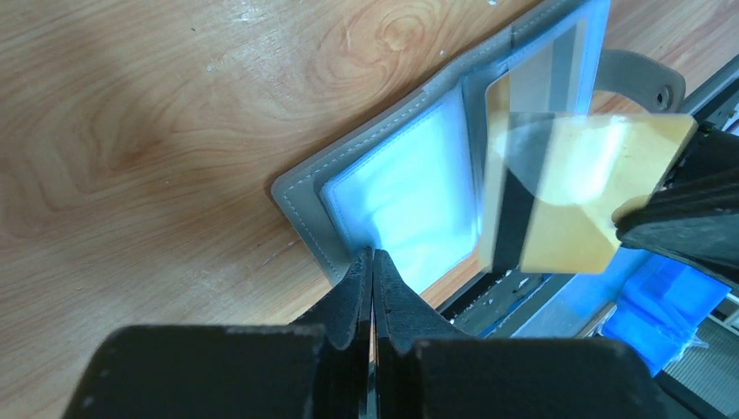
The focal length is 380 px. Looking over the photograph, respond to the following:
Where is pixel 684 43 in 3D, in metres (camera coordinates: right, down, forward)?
(0.203, -0.112, 0.245)

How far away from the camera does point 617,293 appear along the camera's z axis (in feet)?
2.15

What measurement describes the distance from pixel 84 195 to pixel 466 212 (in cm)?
13.8

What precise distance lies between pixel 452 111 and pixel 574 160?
0.140 feet

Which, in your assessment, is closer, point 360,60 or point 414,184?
point 360,60

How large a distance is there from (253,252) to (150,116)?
5.3 cm

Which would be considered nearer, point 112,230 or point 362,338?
point 362,338

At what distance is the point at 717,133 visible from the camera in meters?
0.34

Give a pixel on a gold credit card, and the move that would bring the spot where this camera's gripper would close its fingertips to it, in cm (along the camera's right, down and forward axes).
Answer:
(579, 196), offset (7.0, -2.3, -2.2)

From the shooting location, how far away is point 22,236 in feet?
0.27

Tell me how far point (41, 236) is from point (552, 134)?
0.14 meters

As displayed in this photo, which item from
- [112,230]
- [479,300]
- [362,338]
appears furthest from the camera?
[479,300]

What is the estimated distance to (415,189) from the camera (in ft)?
0.47

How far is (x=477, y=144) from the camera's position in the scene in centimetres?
14.7

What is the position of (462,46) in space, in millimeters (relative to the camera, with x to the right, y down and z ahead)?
(29, -57, 129)

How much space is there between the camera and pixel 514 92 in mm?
142

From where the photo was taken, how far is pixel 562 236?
0.14 metres

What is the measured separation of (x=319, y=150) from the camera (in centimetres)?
11.6
